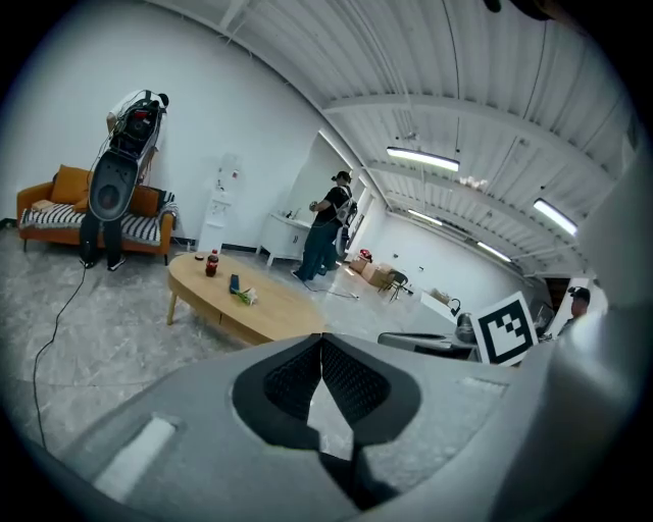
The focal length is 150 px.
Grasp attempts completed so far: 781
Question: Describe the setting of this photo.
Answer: It is a large indoor room with white walls, a grey floor and a white ribbed ceiling.

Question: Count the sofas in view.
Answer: One sofa

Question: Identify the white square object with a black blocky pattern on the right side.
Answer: It is a fiducial marker, similar to an AprilTag or ArUco tag.

Question: Depth to the table at pixel <255, 307>, please. Answer in feet. Leave out the unit.
Answer: 2.5

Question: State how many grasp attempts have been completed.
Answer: 781 grasp attempts have been completed so far.

